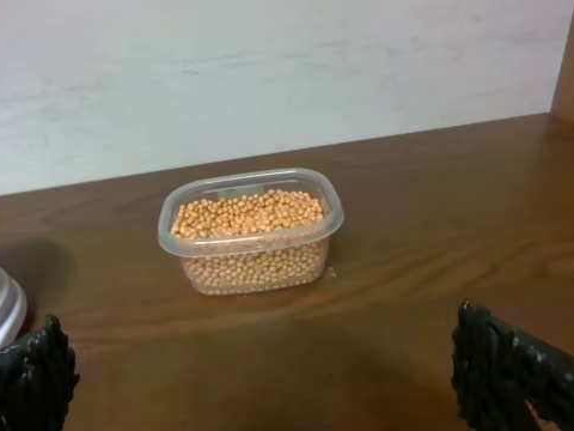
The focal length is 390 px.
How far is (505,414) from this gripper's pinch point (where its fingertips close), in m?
0.05

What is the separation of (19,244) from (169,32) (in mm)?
333

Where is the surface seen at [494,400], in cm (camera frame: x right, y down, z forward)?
(4.0, 3.6, 7.8)

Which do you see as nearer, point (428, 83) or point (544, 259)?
point (544, 259)

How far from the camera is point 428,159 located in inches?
22.15

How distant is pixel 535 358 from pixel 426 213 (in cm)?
39.2

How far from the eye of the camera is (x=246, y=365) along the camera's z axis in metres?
0.29

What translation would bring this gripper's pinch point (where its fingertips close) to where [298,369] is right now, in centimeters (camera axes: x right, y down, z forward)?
(1.7, 7.8, 19.0)

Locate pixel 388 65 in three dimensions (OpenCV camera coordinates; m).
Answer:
(0.148, -0.222, 0.585)

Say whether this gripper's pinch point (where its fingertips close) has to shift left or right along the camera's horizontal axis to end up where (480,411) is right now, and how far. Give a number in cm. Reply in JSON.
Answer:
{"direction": "right", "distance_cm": 4.9}

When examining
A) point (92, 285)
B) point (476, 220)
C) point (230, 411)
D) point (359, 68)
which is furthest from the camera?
point (359, 68)

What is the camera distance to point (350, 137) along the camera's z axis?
2.079 feet

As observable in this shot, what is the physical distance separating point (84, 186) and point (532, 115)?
2.419 feet

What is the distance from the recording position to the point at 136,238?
0.44m

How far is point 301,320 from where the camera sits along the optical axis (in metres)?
0.32

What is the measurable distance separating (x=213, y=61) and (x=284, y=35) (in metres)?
0.10

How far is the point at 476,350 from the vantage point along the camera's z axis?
0.281 feet

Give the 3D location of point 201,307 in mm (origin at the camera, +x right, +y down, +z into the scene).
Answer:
(-77, 82, 343)

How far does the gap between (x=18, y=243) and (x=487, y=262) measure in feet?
1.71

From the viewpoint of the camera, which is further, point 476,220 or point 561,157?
point 561,157

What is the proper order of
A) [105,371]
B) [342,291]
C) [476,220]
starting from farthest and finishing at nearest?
[476,220] > [342,291] > [105,371]

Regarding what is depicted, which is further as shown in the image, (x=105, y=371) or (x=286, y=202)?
(x=286, y=202)

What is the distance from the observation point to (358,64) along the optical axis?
575 mm

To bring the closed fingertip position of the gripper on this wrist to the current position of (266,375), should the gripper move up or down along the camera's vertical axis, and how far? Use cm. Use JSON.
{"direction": "down", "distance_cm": 8.2}

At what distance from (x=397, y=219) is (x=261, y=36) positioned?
0.31 metres

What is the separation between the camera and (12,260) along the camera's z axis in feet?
1.38

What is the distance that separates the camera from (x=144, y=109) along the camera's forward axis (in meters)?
0.55
